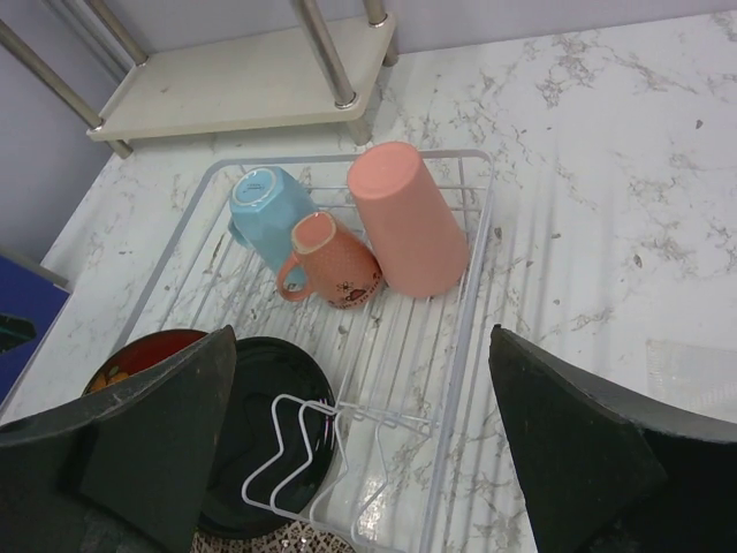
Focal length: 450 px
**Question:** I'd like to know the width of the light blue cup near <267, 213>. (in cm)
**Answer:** ~7.0 cm

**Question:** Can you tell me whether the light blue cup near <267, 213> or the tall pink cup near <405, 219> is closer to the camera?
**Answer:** the tall pink cup

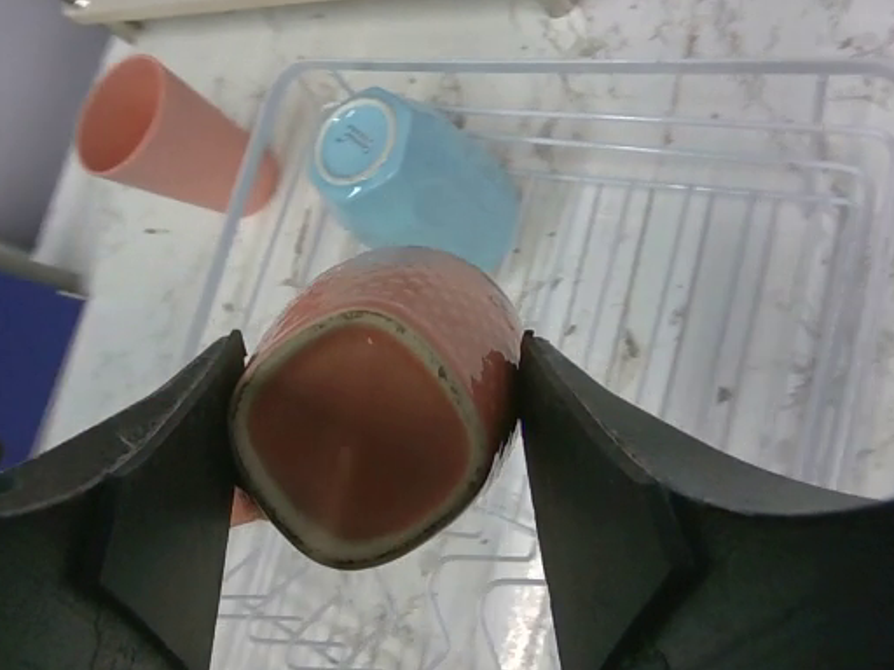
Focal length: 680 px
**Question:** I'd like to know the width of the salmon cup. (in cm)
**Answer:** ~6.7 cm

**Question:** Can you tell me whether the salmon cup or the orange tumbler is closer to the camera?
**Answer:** the salmon cup

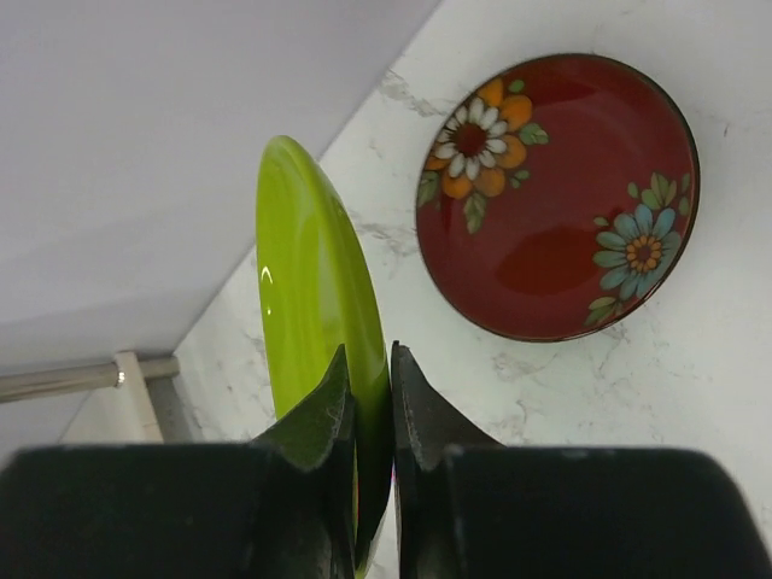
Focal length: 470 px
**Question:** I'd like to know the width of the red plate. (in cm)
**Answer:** ~15.8 cm

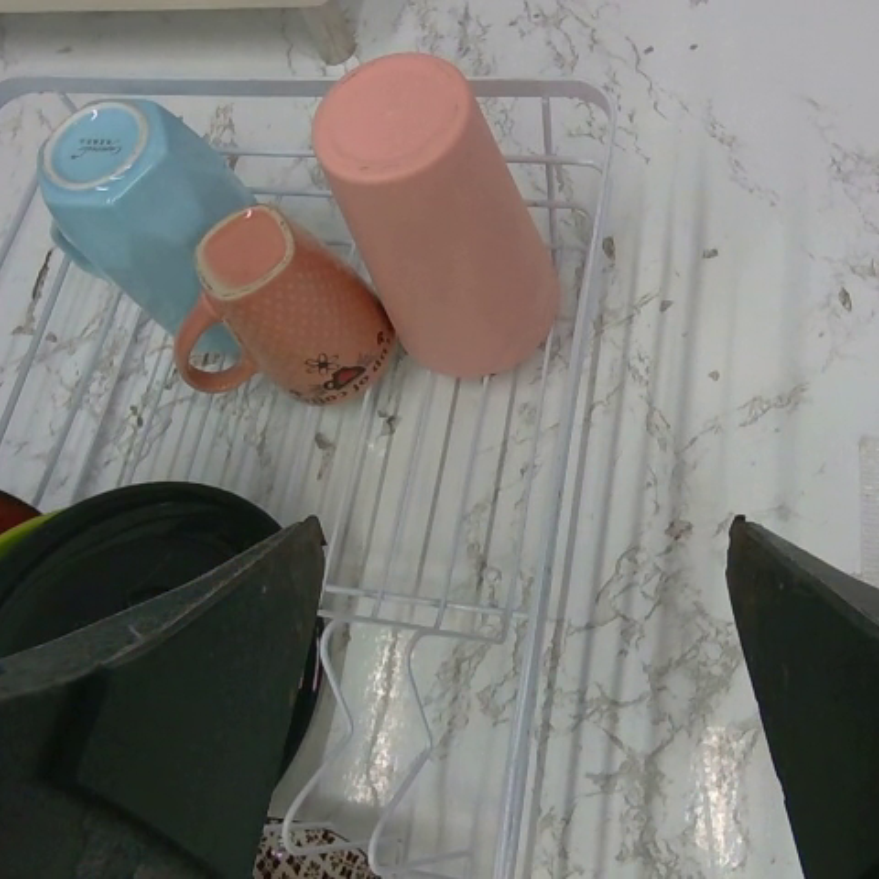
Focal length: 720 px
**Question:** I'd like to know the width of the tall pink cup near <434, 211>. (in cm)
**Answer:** ~6.9 cm

